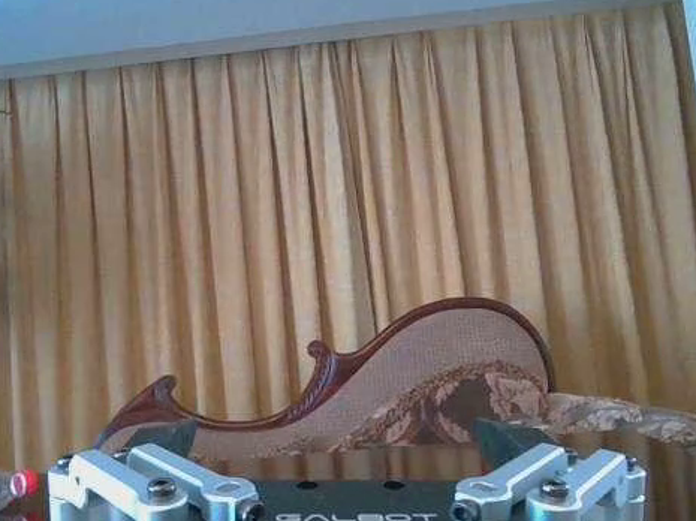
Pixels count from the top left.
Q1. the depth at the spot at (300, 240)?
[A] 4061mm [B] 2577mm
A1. B

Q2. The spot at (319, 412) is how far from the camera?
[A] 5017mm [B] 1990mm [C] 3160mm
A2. B

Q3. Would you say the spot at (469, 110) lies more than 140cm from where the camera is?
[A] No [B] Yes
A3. B

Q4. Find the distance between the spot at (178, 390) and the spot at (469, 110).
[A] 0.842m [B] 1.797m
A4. B

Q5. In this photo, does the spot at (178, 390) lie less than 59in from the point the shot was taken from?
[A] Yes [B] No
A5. B

